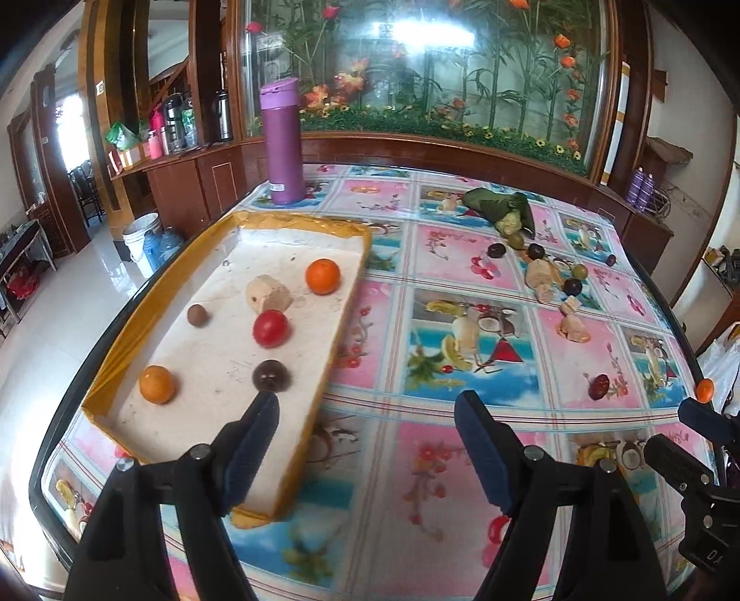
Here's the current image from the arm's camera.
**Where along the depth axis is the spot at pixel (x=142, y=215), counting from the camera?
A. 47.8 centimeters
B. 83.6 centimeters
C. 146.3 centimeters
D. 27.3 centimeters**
C.

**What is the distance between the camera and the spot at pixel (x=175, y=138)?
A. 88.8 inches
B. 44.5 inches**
B.

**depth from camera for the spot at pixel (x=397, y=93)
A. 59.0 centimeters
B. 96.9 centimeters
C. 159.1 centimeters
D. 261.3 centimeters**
B.

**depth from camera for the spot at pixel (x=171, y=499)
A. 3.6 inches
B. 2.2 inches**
B.

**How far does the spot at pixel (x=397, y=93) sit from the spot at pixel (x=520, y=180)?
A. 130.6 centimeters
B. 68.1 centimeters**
B.

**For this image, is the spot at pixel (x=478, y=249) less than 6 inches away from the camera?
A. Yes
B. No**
B.

